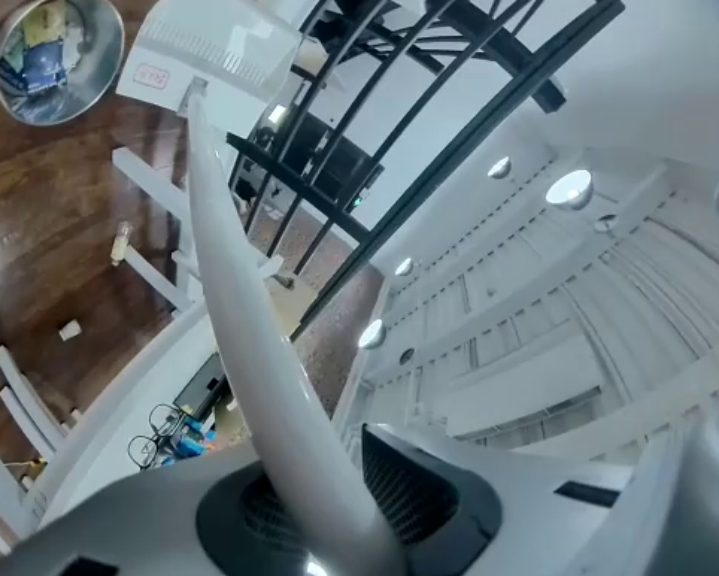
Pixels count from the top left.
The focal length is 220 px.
depth reading for the point at (433, 181)	2.4 feet
depth reading for the point at (406, 423)	8.8 feet
depth reading for the point at (495, 264)	10.8 feet
